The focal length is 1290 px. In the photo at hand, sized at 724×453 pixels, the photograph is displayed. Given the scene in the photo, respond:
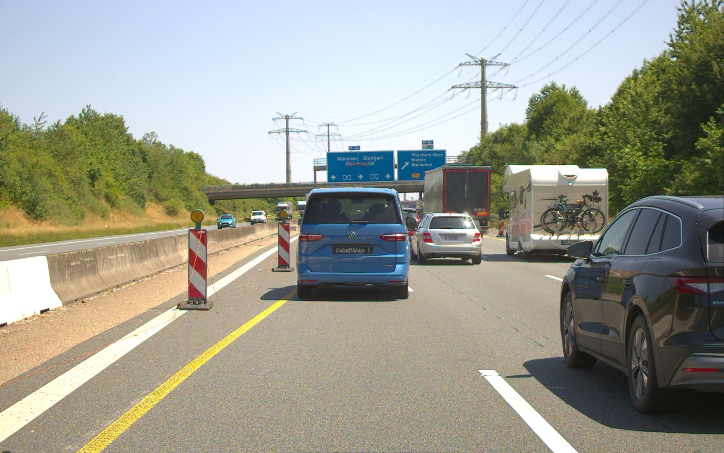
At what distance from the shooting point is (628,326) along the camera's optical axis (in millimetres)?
10293

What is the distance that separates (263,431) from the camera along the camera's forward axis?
8740mm

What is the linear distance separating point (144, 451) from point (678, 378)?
3.52 m

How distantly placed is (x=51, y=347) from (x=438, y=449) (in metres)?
6.80

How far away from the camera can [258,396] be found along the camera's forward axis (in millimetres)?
10401

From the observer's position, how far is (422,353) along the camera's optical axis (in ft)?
44.4

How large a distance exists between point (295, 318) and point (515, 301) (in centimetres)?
480

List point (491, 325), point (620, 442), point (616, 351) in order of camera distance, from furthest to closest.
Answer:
point (491, 325)
point (616, 351)
point (620, 442)

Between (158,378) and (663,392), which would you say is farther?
(158,378)

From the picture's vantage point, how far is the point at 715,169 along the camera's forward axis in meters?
58.7

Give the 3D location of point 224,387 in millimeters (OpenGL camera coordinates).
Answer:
(-1134, -1380, -10890)

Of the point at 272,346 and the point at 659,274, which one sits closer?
the point at 659,274

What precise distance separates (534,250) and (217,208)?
870 inches

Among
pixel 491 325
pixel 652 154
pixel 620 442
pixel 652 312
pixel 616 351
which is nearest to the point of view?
pixel 620 442

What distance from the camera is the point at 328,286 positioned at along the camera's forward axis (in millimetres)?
21323

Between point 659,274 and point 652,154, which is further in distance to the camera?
point 652,154

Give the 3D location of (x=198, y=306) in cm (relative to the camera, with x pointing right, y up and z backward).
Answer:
(-241, -125, -1923)

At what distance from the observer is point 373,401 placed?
10.1 meters

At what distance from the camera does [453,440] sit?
846 cm

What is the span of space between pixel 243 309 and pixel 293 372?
7.25 metres

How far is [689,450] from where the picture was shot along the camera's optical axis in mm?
8233

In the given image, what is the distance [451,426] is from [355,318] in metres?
8.83

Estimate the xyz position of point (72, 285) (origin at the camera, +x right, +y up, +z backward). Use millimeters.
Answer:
(-4600, -1014, -20687)
